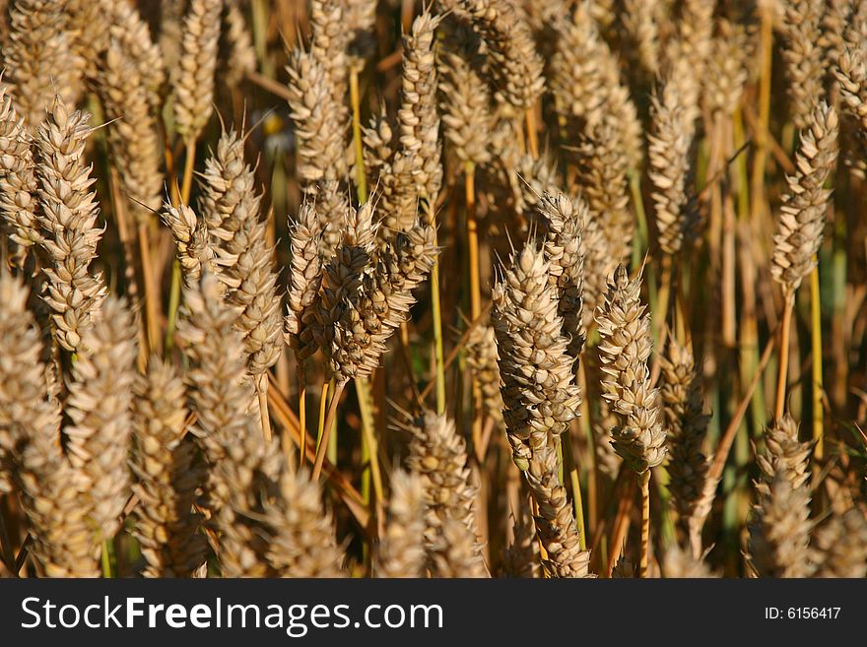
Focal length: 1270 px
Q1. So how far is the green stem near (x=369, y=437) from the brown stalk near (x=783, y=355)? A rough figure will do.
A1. 14 cm

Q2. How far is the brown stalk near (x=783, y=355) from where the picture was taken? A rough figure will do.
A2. 42 cm

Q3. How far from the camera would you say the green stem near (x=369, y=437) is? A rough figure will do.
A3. 42 cm

